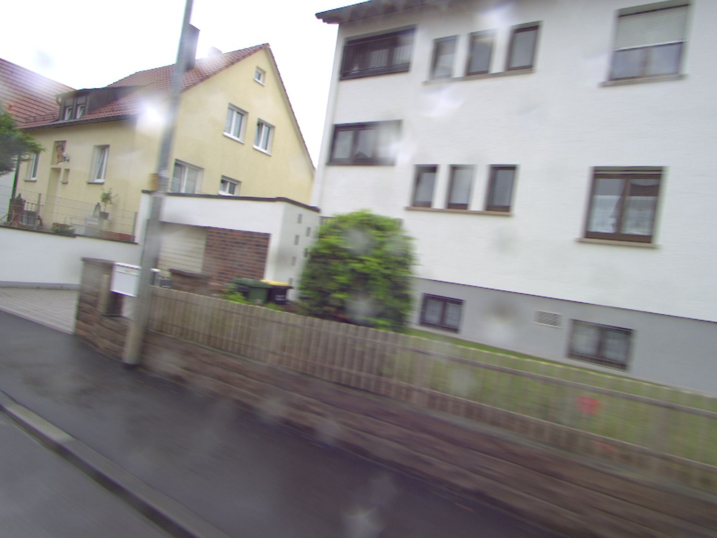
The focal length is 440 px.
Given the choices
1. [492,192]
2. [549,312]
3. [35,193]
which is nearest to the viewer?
[549,312]

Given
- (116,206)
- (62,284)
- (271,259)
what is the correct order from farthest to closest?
(116,206) > (62,284) > (271,259)

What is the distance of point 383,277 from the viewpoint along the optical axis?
13.2ft

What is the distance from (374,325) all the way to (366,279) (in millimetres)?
407

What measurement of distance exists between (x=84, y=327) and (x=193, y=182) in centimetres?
1237

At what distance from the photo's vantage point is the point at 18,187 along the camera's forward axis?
67.8 ft

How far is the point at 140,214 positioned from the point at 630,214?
1279cm

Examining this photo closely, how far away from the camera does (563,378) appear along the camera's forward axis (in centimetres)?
504

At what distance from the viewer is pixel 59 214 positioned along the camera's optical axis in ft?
58.8

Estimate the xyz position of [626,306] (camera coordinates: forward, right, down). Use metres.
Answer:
(7.03, 4.41, 0.60)

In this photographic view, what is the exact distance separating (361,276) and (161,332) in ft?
9.50

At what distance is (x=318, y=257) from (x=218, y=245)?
8100 millimetres

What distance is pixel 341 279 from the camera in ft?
13.2

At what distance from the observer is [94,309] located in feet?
21.2

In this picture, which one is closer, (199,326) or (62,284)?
(199,326)

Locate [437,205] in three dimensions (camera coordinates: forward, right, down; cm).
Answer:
(925, 167, -128)

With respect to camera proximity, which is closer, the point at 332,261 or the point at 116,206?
the point at 332,261

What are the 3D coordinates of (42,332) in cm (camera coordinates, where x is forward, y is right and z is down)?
(673, -462, 91)

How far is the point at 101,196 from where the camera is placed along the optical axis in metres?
16.0

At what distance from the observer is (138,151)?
50.3 feet

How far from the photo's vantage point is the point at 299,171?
70.3 ft

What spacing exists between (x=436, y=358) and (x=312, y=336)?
1.88 metres

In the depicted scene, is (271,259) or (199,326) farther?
(271,259)
